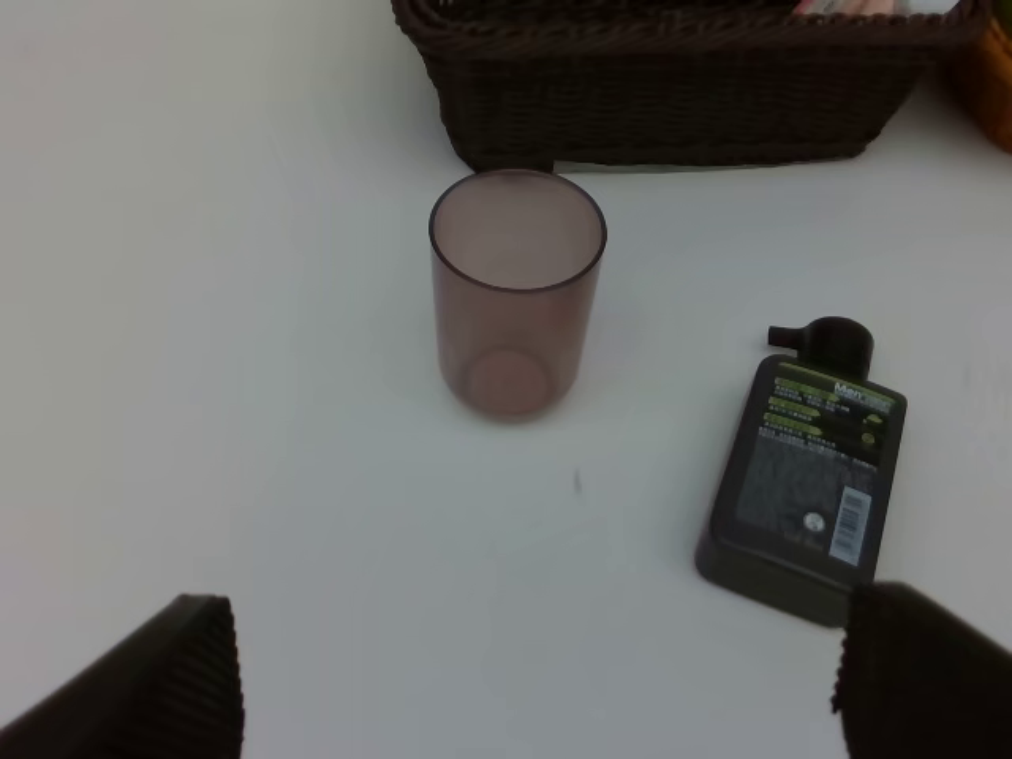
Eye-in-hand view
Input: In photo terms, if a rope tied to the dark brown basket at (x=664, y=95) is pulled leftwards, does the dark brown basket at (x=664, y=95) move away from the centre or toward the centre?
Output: toward the centre
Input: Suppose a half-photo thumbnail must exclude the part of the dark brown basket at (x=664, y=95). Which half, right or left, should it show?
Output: left
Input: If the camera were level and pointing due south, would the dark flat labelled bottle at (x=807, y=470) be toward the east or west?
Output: west
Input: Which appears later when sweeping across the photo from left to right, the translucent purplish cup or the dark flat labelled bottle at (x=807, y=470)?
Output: the dark flat labelled bottle
